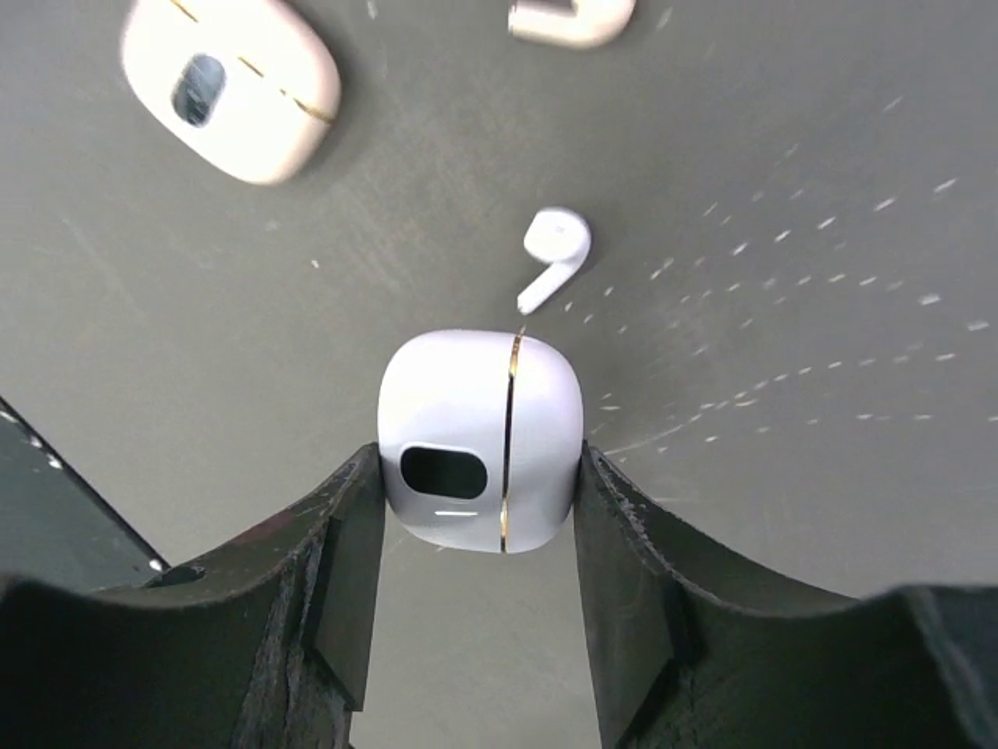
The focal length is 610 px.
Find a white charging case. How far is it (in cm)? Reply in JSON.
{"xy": [479, 409], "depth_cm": 12.3}
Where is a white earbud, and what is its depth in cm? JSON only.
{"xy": [559, 241], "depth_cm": 16.9}
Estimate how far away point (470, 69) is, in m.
0.167
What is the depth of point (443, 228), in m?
0.182
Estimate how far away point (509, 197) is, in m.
0.177
